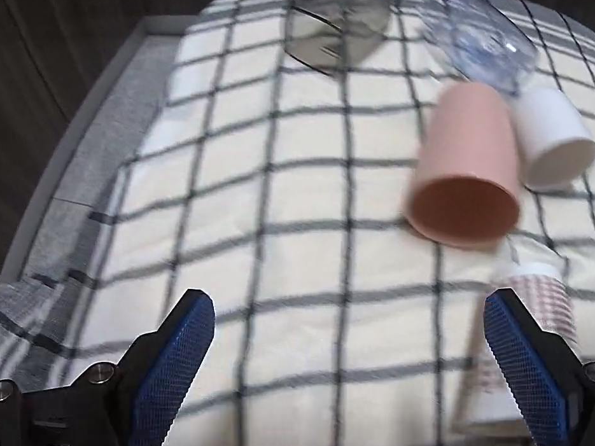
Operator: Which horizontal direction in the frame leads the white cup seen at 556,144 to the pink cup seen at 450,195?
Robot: Left
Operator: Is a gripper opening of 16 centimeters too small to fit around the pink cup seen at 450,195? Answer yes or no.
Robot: No
